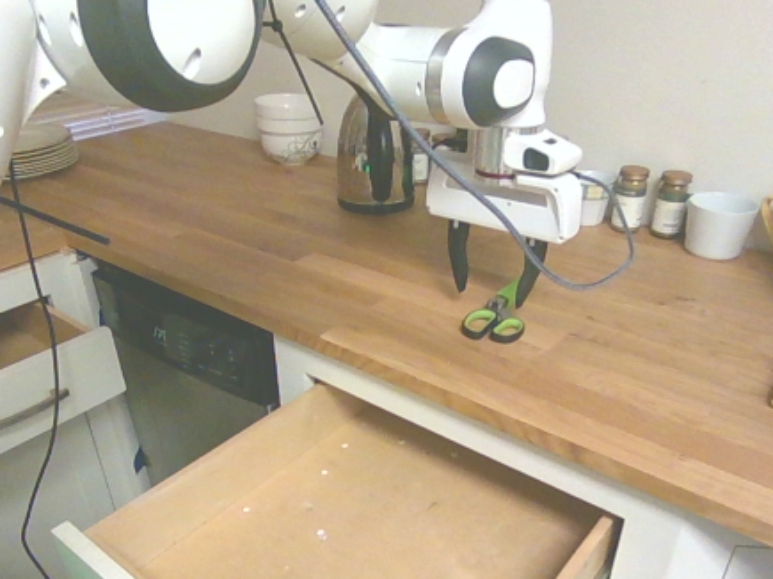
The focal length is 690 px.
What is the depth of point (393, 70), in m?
0.707
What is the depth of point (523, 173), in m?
0.771
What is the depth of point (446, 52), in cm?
66.6
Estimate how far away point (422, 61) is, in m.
0.684
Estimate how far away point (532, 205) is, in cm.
78.8
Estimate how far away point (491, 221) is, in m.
0.831
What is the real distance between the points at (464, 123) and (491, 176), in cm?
11.3
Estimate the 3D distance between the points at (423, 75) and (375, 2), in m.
0.171
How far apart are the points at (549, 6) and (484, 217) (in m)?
0.233
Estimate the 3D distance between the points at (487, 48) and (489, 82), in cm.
3.0
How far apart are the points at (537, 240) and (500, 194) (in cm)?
7.0
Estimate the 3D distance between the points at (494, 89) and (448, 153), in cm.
18.8
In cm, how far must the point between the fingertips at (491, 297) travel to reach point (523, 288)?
5.8
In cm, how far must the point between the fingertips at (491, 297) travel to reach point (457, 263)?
6.2
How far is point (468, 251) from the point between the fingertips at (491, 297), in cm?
6.7
